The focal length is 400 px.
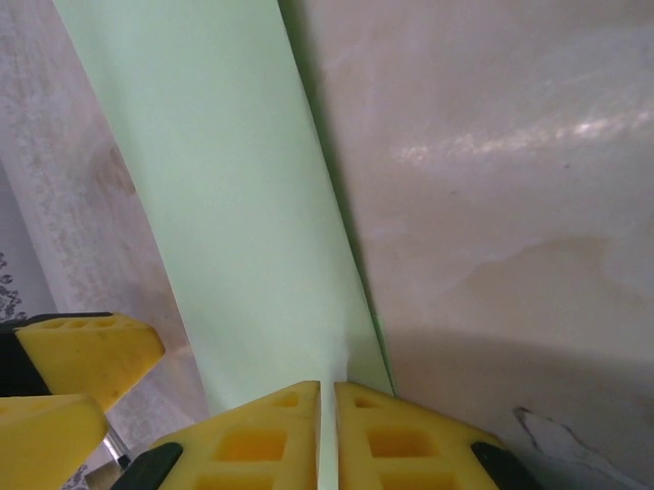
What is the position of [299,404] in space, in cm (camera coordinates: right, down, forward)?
(-0.5, 3.0, 7.7)

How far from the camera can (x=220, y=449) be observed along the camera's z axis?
0.211 feet

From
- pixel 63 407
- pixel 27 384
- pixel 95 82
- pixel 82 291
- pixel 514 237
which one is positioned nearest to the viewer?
pixel 514 237

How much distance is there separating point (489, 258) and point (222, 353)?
0.361 ft

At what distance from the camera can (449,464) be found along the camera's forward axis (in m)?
0.058

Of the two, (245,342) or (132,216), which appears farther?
(132,216)

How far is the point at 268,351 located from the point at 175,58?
8.1 cm

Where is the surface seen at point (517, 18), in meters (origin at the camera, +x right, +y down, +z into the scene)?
(0.021, -0.026, 0.045)

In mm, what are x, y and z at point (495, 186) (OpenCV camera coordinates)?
(22, -8, 52)

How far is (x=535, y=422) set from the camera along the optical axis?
0.058 meters

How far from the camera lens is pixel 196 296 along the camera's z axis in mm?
142

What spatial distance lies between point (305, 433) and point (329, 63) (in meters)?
0.062

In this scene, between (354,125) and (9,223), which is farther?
(9,223)

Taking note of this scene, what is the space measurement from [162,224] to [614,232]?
136 millimetres

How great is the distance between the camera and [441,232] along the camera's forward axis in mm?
60

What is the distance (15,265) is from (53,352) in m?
0.527

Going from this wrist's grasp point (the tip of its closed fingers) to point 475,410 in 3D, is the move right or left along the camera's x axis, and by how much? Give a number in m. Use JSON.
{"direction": "right", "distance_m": 0.024}

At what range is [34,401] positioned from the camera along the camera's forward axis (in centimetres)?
12.1

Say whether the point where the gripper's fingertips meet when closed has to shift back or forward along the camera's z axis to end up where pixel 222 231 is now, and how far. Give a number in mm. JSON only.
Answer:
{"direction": "forward", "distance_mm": 18}

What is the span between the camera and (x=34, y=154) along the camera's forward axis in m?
0.325

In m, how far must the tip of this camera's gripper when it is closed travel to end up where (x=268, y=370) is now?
0.030

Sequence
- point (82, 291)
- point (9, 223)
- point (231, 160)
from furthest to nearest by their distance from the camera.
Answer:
point (9, 223)
point (82, 291)
point (231, 160)

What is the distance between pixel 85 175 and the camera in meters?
0.214

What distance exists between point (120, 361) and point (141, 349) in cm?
1.1

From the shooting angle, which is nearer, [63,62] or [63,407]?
[63,407]

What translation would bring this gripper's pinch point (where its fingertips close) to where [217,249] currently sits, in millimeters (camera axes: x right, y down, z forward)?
(-33, -35, 25)

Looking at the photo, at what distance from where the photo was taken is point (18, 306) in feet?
1.935
